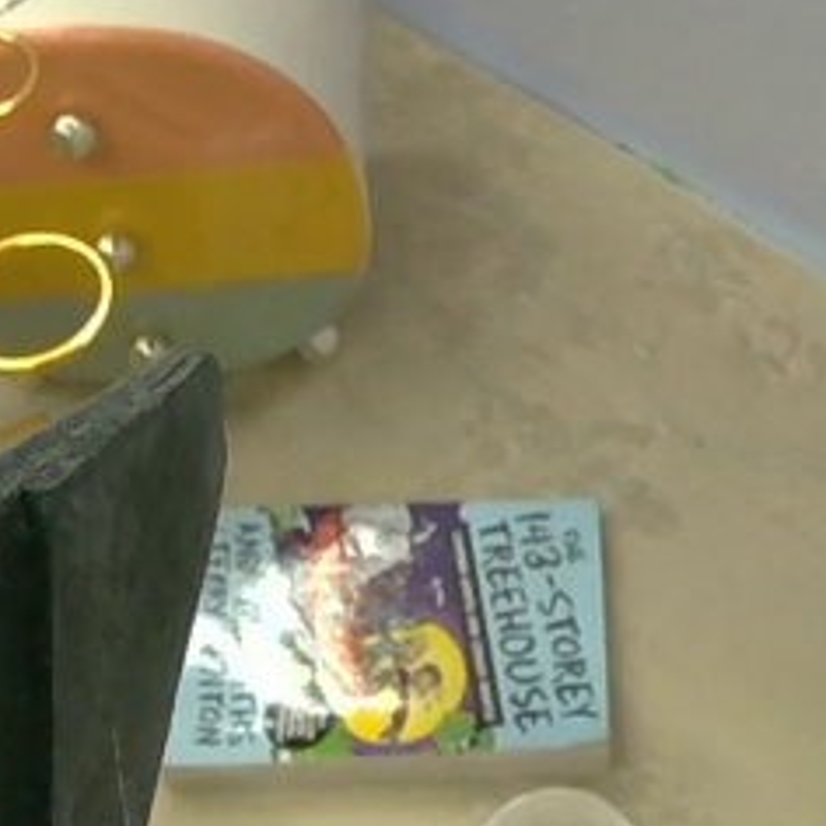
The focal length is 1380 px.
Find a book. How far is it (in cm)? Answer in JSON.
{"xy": [372, 635], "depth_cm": 63.8}
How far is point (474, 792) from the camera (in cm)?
61.1
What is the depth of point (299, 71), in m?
0.61
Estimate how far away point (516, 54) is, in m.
0.91
